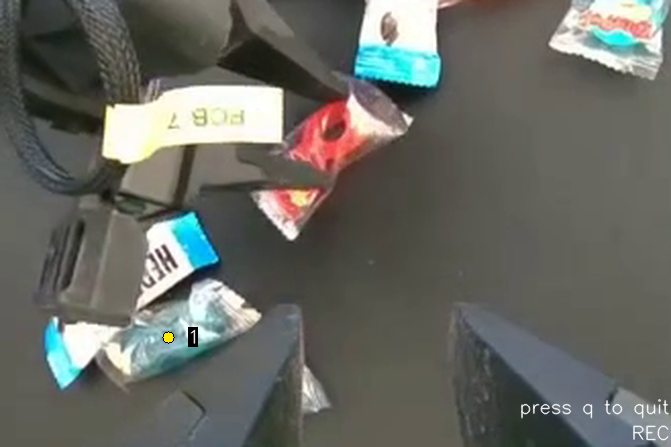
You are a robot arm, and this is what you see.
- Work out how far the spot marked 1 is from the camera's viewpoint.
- 28 cm.
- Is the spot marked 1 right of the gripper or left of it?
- Left.
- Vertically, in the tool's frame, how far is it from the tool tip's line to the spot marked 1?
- 9 cm down.
